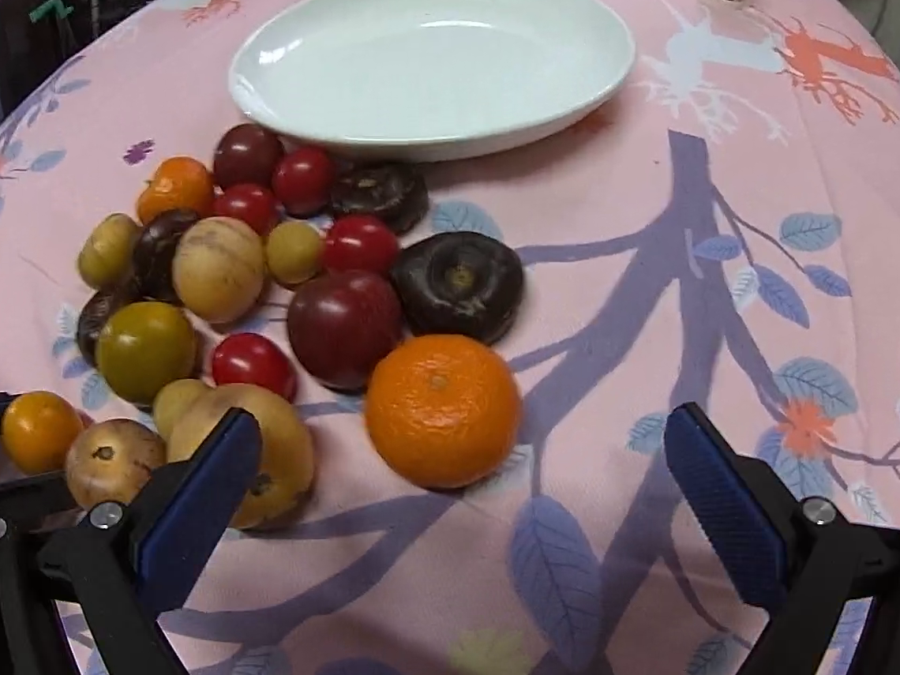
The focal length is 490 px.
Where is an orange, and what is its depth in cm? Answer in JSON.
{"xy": [442, 410], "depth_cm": 12.7}
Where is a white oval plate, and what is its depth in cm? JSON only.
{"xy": [433, 69], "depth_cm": 29.5}
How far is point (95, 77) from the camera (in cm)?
35.3
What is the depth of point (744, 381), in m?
0.160
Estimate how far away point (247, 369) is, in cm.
14.9
